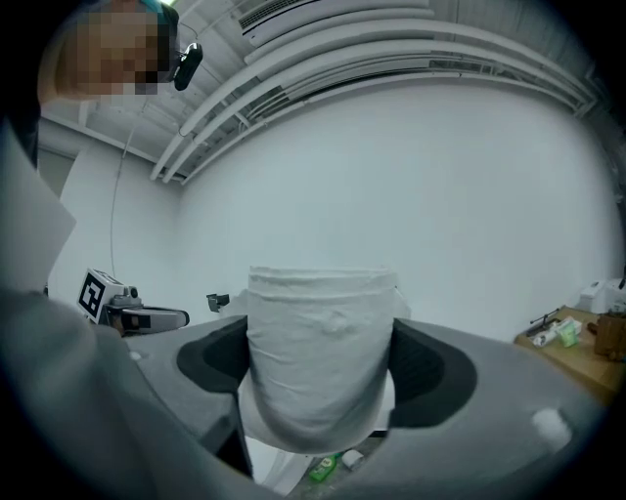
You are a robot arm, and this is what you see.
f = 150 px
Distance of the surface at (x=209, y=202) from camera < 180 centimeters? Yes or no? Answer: Yes
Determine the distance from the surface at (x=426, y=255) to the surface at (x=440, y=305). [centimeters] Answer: 25.4 centimeters
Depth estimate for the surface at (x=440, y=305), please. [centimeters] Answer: 55.6 centimeters
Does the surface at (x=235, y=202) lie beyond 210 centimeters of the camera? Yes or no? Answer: No
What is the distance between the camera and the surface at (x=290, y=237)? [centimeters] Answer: 89.2 centimeters
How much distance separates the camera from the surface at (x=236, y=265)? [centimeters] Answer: 104.1 centimeters
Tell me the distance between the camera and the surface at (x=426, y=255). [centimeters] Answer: 61.5 centimeters
